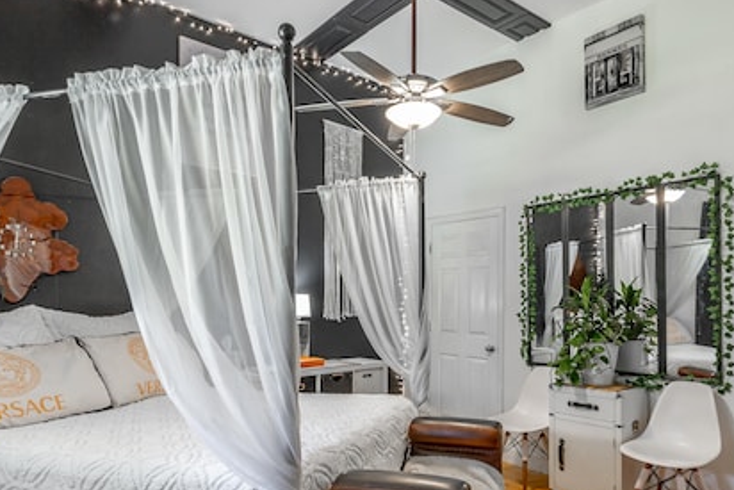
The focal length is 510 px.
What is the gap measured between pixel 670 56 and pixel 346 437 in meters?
3.19

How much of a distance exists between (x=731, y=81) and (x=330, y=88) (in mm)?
3145

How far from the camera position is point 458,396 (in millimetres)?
4523

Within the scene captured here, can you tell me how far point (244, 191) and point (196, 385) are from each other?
64 cm

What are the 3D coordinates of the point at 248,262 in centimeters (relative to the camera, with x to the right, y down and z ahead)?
(-37, 6, 164)

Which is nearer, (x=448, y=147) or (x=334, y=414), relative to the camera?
(x=334, y=414)

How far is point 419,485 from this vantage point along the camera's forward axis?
1670 millimetres

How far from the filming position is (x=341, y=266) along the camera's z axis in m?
3.77

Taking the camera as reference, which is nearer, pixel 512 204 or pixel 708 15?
pixel 708 15

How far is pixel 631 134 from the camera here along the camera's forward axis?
3523mm

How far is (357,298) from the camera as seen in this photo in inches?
143

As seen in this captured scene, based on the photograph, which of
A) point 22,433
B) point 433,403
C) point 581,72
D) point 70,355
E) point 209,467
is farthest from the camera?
point 433,403

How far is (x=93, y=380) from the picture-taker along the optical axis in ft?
8.74

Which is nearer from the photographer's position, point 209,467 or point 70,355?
point 209,467

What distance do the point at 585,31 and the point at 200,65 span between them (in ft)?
10.5

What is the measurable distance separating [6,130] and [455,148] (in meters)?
3.47

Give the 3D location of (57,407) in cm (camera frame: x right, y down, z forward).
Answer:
(-143, 76, 246)

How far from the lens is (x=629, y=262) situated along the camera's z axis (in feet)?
11.4

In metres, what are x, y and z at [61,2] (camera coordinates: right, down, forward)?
(-1.87, -1.48, 3.44)

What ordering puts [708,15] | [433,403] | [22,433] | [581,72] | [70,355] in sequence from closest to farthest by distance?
[22,433] < [70,355] < [708,15] < [581,72] < [433,403]

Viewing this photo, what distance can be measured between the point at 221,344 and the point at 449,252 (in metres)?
3.36

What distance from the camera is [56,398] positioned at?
2473 millimetres

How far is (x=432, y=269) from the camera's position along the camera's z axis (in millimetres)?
4895
